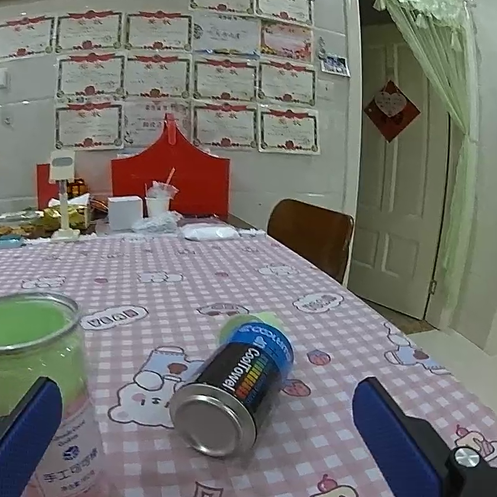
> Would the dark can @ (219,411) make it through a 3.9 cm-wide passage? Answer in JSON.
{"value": false}
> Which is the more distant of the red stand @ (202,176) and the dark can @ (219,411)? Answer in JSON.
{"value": "red stand"}
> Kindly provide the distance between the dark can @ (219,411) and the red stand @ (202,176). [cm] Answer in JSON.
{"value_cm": 110.1}
